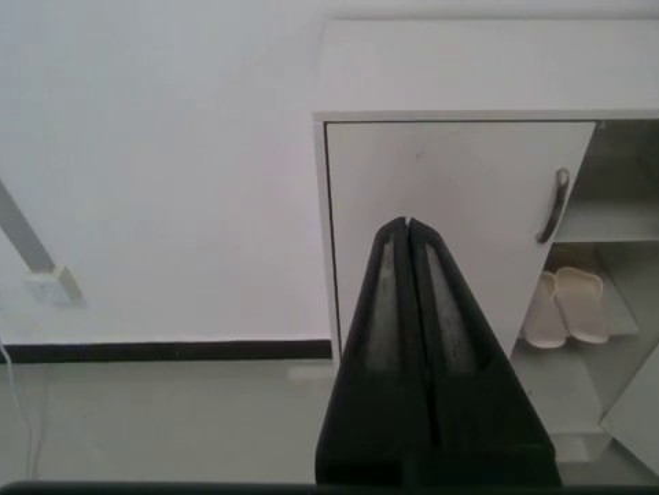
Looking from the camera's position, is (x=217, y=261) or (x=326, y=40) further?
(x=217, y=261)

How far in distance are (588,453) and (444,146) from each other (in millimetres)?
820

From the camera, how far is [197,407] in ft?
3.268

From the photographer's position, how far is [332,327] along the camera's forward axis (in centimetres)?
54.1

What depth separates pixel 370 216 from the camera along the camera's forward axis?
17.07 inches

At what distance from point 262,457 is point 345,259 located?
24.51 inches

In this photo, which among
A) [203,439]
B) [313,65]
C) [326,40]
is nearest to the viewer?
[326,40]

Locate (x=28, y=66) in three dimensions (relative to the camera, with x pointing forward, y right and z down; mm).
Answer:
(640, -401, -242)

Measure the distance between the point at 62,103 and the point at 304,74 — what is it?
348 mm

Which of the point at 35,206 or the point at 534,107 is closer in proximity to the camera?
the point at 534,107

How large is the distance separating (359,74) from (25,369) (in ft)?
3.556

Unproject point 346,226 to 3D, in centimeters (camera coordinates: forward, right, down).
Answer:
(44.1, 1.7, -2.1)

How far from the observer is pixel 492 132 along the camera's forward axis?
37.5cm

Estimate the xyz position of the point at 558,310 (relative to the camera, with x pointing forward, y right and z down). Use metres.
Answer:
(0.702, 0.374, 0.102)

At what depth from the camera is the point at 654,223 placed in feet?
1.843

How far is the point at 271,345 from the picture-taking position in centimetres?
102.5

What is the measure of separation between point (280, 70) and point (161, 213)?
0.335 metres

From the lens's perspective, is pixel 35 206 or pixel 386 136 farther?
pixel 35 206

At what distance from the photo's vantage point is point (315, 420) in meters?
0.957

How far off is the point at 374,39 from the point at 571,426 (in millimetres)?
738

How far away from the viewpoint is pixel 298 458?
90.7 cm

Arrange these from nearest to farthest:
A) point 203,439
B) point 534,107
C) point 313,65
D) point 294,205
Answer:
point 534,107
point 313,65
point 294,205
point 203,439

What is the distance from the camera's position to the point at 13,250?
2.841 ft
